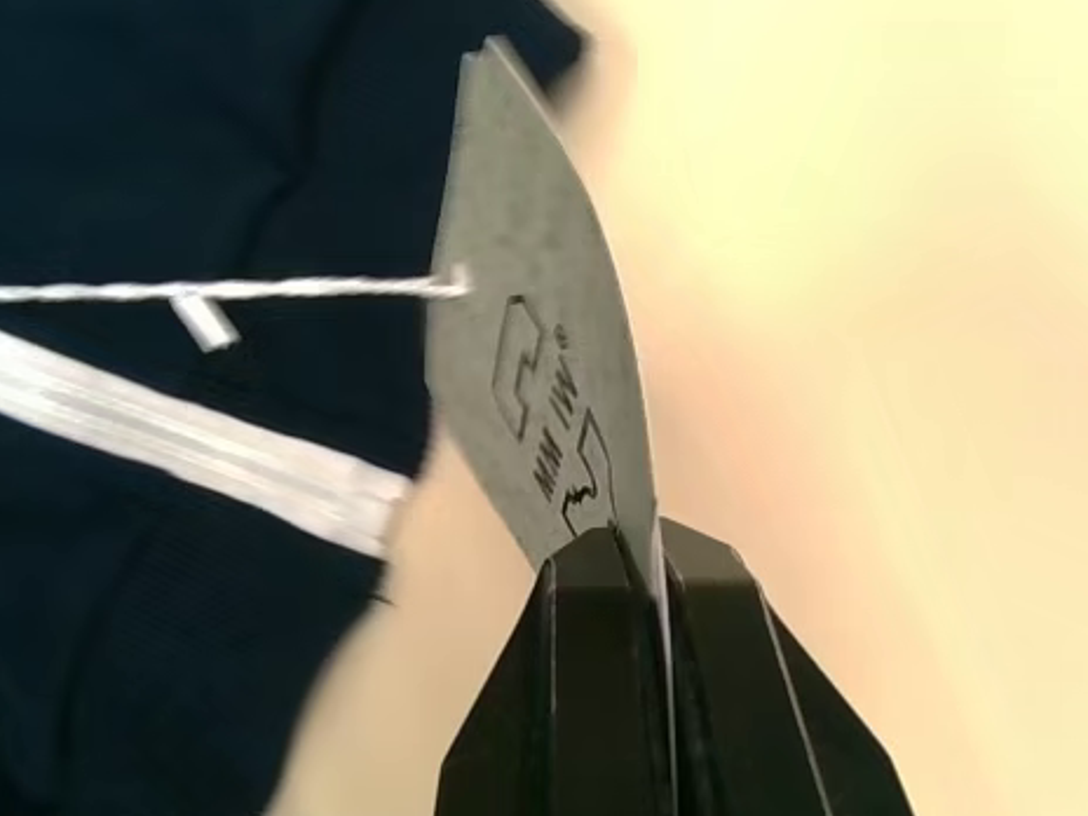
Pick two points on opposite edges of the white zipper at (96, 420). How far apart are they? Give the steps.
True size ≈ 1.4 cm
Edge pixels: (87, 446), (114, 376)
Size in the image = √((114 - 87)² + (446 - 376)²) = 75 px
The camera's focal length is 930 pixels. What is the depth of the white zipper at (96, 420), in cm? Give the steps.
Depth = focal length · true size / size in the image = 930 · 1.4 / 75 = 17.4 cm
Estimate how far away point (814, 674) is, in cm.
6.9
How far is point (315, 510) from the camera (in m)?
0.164
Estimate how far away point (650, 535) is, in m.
0.085
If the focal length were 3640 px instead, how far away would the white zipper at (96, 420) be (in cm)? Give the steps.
Depth = focal length · true size / size in the image = 3640 · 1.4 / 75 = 67.9 cm
